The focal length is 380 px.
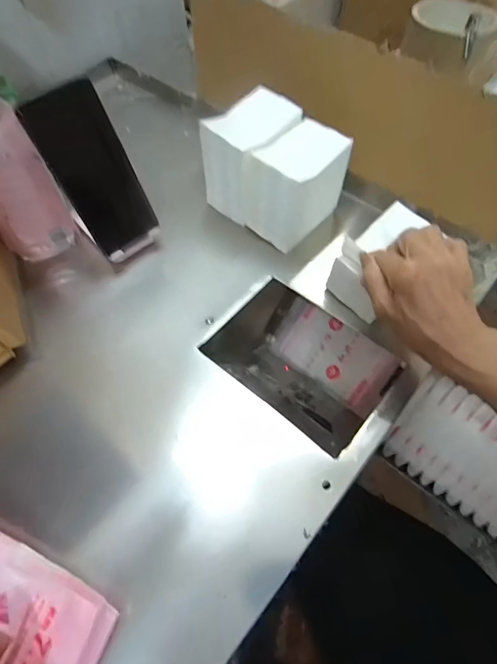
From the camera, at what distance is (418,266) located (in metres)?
0.30

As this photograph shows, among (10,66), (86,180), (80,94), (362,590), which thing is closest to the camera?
(80,94)

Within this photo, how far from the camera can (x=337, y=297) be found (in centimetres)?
41.3

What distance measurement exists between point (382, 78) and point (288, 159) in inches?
5.50

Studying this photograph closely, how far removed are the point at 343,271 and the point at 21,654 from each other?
393mm

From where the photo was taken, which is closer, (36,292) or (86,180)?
(86,180)

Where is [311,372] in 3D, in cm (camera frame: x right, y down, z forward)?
(8.9, 5.7, 53.1)

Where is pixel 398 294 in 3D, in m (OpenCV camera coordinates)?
(0.124, -0.031, 0.311)

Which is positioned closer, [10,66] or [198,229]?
[198,229]

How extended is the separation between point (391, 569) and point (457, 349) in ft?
1.03

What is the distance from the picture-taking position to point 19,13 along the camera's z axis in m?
0.54

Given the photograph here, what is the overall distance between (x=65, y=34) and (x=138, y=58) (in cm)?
13.1

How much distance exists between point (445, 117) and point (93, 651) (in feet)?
1.75

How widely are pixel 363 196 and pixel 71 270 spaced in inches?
15.17

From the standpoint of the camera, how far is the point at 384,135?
435 mm

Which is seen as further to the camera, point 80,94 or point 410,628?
point 410,628

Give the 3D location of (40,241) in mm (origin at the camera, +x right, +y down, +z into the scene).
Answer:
(-245, -107, 445)

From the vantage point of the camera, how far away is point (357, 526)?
1.579ft

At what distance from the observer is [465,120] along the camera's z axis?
1.203 feet

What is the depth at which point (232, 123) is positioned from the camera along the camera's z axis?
16.35 inches

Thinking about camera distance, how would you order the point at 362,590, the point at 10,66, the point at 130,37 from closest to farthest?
the point at 362,590, the point at 10,66, the point at 130,37

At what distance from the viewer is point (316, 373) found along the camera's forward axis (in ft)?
1.74

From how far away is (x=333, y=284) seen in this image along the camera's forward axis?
410 millimetres
